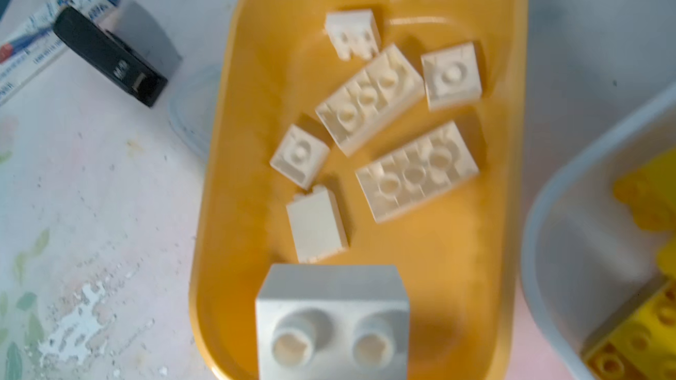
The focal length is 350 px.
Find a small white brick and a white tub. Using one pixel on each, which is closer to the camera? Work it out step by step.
Small white brick: at (451, 75), depth ≈ 22.3 cm
White tub: at (589, 254), depth ≈ 19.0 cm
Compare the depths: 19.0 < 22.3
Closer: white tub
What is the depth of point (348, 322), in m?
0.072
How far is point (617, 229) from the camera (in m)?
0.188
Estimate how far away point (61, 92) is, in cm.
36.2
